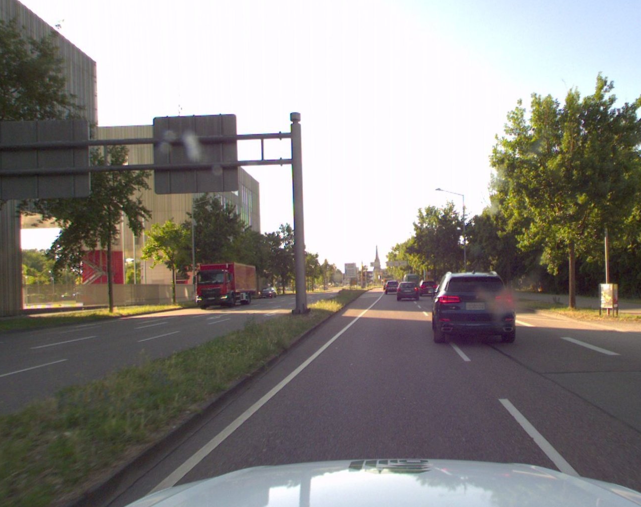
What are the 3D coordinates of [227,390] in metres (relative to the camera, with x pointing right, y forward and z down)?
(-1.15, 6.33, 1.74)

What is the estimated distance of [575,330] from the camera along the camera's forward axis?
13.4 metres

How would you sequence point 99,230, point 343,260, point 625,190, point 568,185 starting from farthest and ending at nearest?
point 343,260
point 99,230
point 568,185
point 625,190

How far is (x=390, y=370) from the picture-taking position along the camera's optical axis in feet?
27.0

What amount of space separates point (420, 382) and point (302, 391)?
177cm

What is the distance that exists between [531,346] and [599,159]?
1129 cm

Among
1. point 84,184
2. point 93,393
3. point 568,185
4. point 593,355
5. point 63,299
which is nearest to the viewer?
point 93,393

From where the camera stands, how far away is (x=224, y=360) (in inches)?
315

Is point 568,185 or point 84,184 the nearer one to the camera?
point 568,185

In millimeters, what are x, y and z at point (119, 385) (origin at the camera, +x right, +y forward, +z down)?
(-2443, 6317, 1631)

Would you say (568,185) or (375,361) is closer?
(375,361)

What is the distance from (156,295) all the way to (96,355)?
4567 cm

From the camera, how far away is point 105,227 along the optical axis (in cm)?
3222

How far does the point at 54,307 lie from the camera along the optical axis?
128 ft

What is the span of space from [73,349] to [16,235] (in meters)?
26.1

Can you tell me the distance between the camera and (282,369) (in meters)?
8.62

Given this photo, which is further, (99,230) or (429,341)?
(99,230)

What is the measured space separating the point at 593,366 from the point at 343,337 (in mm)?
6771

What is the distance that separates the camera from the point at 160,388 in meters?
6.13

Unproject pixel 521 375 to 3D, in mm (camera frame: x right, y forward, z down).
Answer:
(3248, 7345, 1946)

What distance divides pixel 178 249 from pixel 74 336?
87.1 ft

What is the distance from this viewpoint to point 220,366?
7.61m

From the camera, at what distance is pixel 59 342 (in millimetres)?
16428
